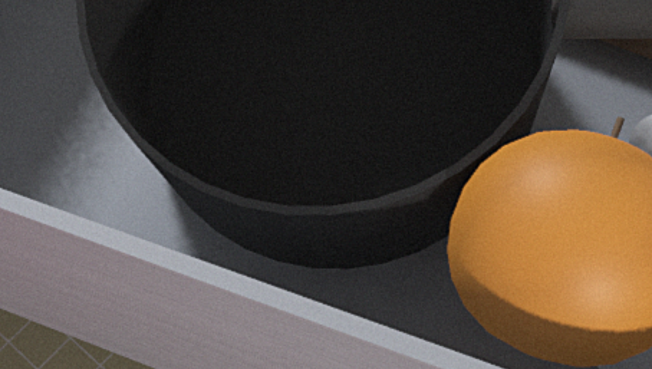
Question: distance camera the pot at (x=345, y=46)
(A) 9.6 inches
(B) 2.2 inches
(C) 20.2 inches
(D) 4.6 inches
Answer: C

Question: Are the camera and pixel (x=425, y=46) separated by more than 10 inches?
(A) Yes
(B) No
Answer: A

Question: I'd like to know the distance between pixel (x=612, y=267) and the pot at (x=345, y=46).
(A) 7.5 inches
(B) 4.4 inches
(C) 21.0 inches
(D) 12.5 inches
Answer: A

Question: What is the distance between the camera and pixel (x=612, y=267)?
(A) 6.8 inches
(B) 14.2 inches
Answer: B

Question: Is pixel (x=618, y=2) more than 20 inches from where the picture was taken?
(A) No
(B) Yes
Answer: A

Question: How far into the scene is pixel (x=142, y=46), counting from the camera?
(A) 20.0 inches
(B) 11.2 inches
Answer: A

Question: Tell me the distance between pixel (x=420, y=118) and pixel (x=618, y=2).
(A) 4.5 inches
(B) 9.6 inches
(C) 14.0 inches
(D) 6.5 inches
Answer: A

